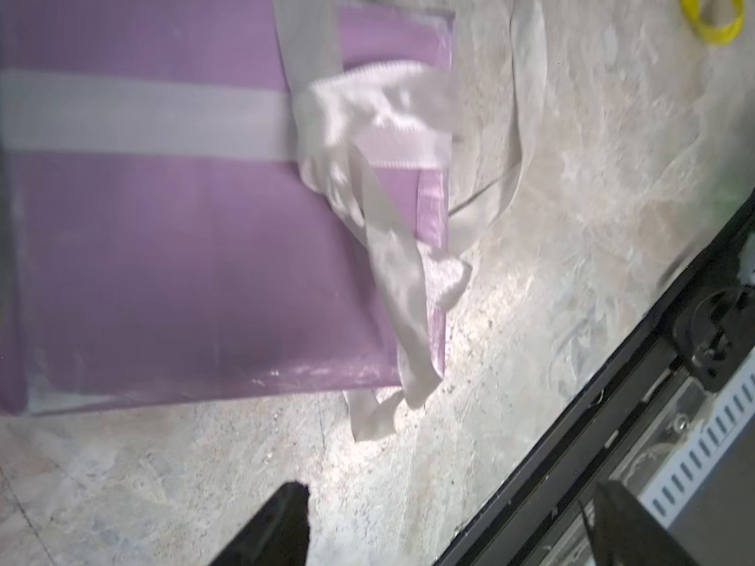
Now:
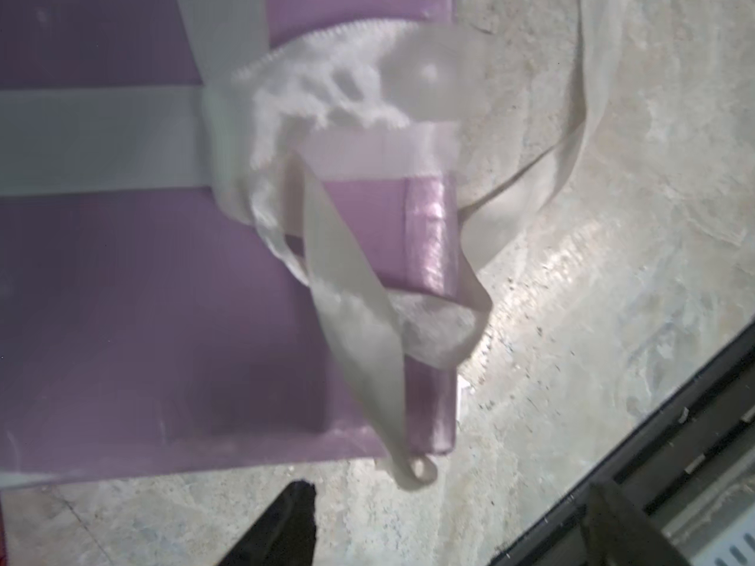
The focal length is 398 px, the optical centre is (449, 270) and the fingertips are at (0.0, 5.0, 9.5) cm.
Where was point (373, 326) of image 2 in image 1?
[405, 263]
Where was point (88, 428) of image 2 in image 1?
[147, 353]
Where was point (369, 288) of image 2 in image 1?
[404, 234]
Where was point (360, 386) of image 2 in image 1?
[396, 311]
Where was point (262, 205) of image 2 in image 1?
[337, 169]
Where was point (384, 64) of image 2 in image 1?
[413, 90]
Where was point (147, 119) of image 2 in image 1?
[245, 113]
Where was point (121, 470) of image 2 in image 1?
[169, 392]
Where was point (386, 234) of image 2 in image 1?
[404, 206]
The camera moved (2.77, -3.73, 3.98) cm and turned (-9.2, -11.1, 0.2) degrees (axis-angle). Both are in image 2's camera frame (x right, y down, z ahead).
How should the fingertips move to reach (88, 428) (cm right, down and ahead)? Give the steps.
In image 1: (147, 353)
Lens distortion: small
With the camera's turn undone = (147, 353) rotated by (9.2, 11.1, -0.2) degrees = (258, 283)
Shift in x = 258 - 88 = 170 px
Pixels from centre = 258 - 449 = -191 px
Depth = (focal length · move right - pixels from centre · move ahead) / shift = (398 · 2.77 - (-191) · 3.98) / 170 = (1102.46 - (-760.18)) / 170 = 1862.64 / 170 = 11.0 cm
Right of the camera ≈ -10.0 cm
Down from the camera ≈ 4.1 cm
From the fingertips = (right, down, depth) - fingertips = (-10.0, 4.1, 11.0) - (0.0, 5.0, 9.5) = (-10.0, -0.9, 1.5) cm
Between the fingers? no
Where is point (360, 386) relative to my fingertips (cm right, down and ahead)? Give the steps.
In image 1: (396, 311)
Lens distortion: small
With the camera's turn undone = (396, 311) rotated by (9.2, 11.1, -0.2) degrees = (474, 247)
Shift in y = 247 - 386 = -139 px
Pixels from centre = 247 - 270 = -23 px
Depth = (focal length · move down - pixels from centre · move ahead) / shift = (398 · (-3.73) - (-23) · 3.98) / (-139) = (-1484.54 - (-91.54)) / (-139) = -1393 / (-139) = 10.0 cm
Right of the camera ≈ -2.3 cm
Down from the camera ≈ 2.7 cm
From the fingertips = (right, down, depth) - fingertips = (-2.3, 2.7, 10.0) - (0.0, 5.0, 9.5) = (-2.3, -2.3, 0.5) cm
Between the fingers? no
